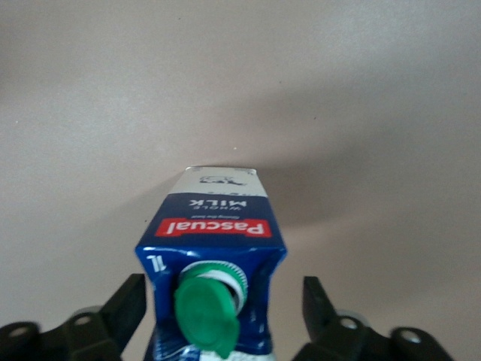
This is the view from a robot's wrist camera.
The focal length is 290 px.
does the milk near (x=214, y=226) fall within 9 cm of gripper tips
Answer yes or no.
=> Yes.
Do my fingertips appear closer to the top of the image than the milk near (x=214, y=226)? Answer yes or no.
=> No.
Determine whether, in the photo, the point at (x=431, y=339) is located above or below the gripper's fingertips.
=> Below.
